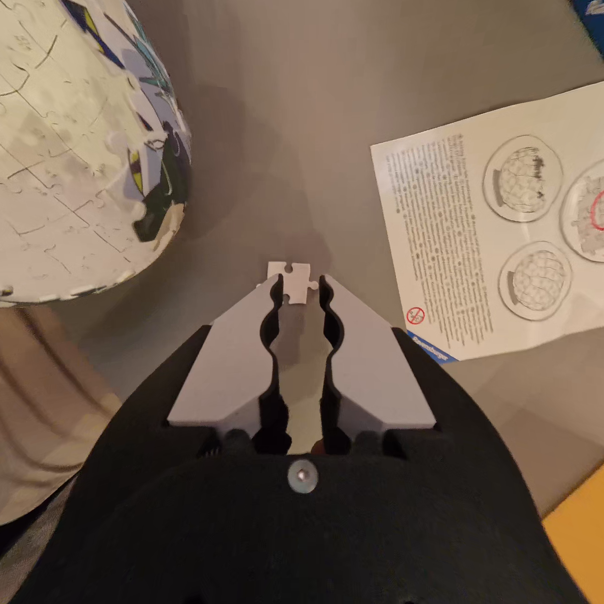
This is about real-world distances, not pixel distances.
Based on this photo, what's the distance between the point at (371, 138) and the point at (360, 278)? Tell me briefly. Around 0.086 m, point to point.
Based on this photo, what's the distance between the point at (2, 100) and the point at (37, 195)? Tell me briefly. Around 0.034 m, point to point.
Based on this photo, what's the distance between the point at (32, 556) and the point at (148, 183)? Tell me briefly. Around 1.683 m, point to point.
